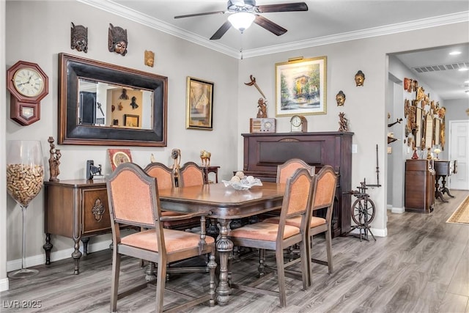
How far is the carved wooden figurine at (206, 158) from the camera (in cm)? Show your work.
Edge pixels: (205, 150), (205, 166)
Physical size ≈ 22.1 cm
Size in the image = 166 - 150 = 16 px
Focal length ≈ 380 px
Depth = focal length * physical size / size in the image = 380 * 22.1 / 16 = 524.9 cm
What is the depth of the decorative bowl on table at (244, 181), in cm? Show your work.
Edge pixels: (223, 184), (261, 182)
Physical size ≈ 34.2 cm
Size in the image = sqrt((261 - 223)^2 + (184 - 182)^2) = 38 px
Depth = focal length * physical size / size in the image = 380 * 34.2 / 38 = 342.0 cm
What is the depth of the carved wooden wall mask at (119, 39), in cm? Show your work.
Edge pixels: (110, 23), (124, 55)
Physical size ≈ 39.5 cm
Size in the image = sqrt((124 - 110)^2 + (55 - 23)^2) = 35 px
Depth = focal length * physical size / size in the image = 380 * 39.5 / 35 = 428.9 cm
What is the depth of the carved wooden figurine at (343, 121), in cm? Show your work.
Edge pixels: (343, 112), (343, 131)
Physical size ≈ 26.3 cm
Size in the image = 131 - 112 = 19 px
Depth = focal length * physical size / size in the image = 380 * 26.3 / 19 = 526.0 cm
